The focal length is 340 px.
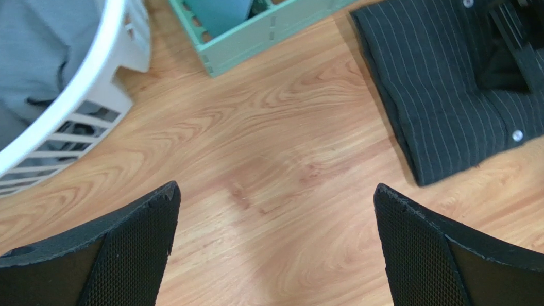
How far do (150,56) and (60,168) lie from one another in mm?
162

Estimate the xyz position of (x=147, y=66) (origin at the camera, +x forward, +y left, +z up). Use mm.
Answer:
(381, 142, 99)

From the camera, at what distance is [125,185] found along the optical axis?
390 mm

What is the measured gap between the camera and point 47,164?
12.56 inches

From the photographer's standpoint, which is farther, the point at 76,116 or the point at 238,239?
the point at 238,239

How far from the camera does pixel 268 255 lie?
1.284ft

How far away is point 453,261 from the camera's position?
0.263 ft

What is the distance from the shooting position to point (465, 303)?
0.245ft

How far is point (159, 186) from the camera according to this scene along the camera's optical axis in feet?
1.287

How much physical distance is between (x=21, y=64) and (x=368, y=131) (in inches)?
15.15

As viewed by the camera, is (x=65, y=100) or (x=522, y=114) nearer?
(x=65, y=100)

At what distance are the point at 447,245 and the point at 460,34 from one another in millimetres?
396

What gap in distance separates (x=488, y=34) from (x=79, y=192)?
518 millimetres

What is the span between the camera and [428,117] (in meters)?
0.400

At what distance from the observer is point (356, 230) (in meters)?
0.398

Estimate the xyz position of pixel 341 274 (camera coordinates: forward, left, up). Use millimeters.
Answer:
(393, -82, -143)

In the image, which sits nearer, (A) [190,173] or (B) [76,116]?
(B) [76,116]

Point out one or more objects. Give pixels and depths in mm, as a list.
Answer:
- grey shirt (5, 75): 339 mm
